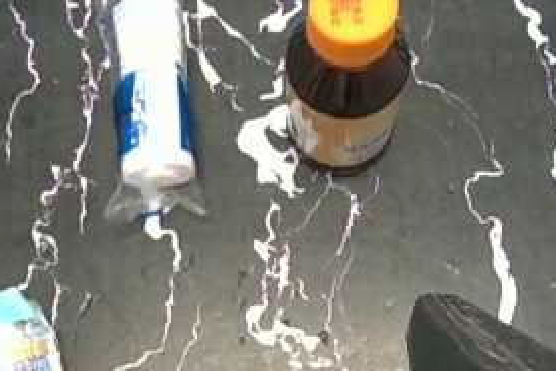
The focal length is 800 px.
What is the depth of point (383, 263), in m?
0.326
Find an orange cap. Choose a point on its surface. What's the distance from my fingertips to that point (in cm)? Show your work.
Where the fingertips would meet: at (179, 306), depth ~ 14.9 cm
Orange cap: at (353, 9), depth ~ 25.2 cm
Ahead = object depth - fingertip depth = 25.2 - 14.9 = 10.3 cm
Right of the fingertips ~ 5.0 cm
Down from the fingertips ~ -8.3 cm
Total distance = sqrt(ahead**2 + right**2 + down**2) = sqrt(10.3**2 + 5.0**2 + (-8.3)**2) = 14.1 cm
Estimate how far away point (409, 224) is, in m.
0.330
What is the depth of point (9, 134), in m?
0.360
